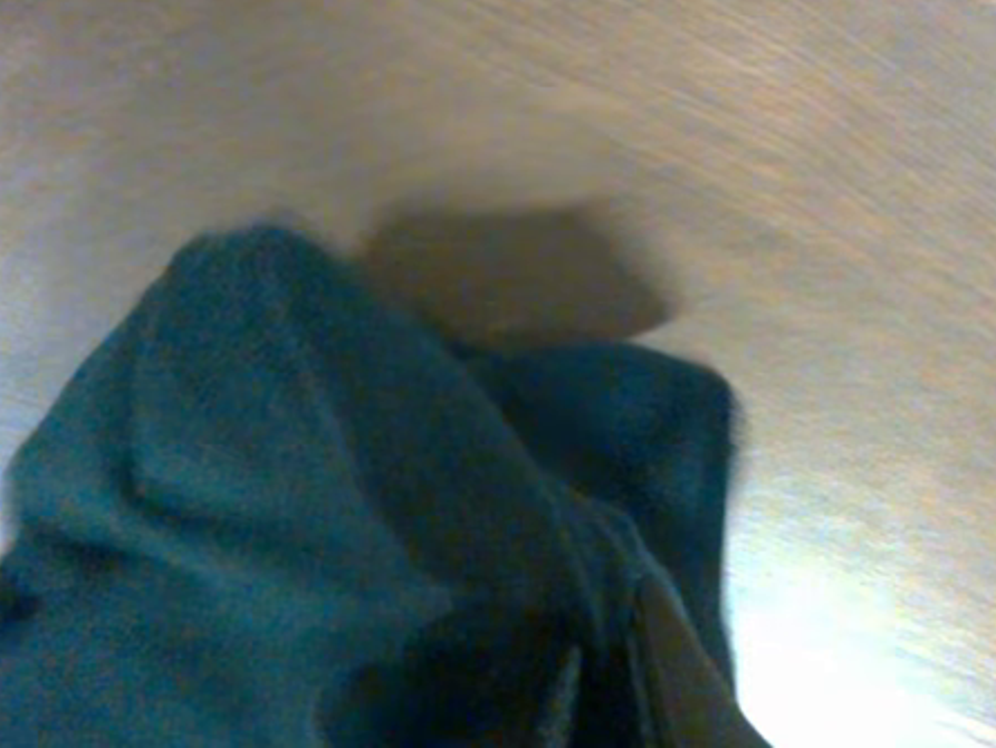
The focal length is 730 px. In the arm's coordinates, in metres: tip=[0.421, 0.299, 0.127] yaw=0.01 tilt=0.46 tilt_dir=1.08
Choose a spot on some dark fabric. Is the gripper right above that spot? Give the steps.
Dark fabric: pixel (195, 617)
Going straight down, the gripper lands at: (506, 443)
Offset right in the image ≈ -0.081 m
Offset up in the image ≈ -0.038 m
Image right, in the arm's axes = (cos(yaw), sin(yaw)) = (cos(0.01), sin(0.01)) = (1.000, 0.010)
Image up, in the arm's axes = (-sin(yaw), cos(yaw)) = (-0.010, 1.000)
Move = offset right × image right + offset up × image up = -0.081 × (1.000, 0.010) + (-0.038) × (-0.010, 1.000) = (-0.081, -0.039) m
Goal = tip + move = (0.421, 0.299) + (-0.081, -0.039) = (0.340, 0.260) m
Length of the move = √((-0.081)² + (-0.039)²) = 0.090 m
Lined up (within 0.02 m)? 0.090 ≥ 0.02, so no
